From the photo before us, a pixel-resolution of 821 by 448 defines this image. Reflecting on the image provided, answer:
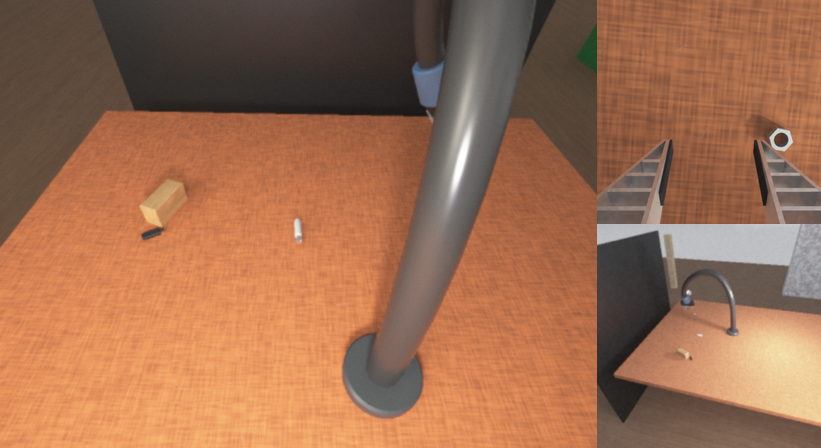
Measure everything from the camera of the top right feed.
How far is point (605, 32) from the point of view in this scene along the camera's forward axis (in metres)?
0.15

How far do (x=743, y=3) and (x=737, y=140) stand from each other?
82 mm

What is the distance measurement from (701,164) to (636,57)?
0.08 m

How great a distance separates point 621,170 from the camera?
16.4 centimetres

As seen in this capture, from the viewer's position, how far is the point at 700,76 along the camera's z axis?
0.526 ft

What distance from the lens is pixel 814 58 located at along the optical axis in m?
0.16

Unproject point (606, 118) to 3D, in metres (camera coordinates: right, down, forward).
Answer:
(-0.061, 0.004, 0.160)

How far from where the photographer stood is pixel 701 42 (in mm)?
158

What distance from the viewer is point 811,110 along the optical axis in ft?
0.54

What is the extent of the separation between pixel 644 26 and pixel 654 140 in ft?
0.22

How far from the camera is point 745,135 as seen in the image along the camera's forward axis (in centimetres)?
16.5

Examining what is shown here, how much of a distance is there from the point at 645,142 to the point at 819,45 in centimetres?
12.1

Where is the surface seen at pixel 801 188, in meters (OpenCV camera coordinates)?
(0.032, 0.027, 0.093)

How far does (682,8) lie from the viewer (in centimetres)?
15.6

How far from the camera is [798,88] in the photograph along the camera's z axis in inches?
6.43

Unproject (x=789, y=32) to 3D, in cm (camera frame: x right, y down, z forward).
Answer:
(4.8, -4.7, 16.0)
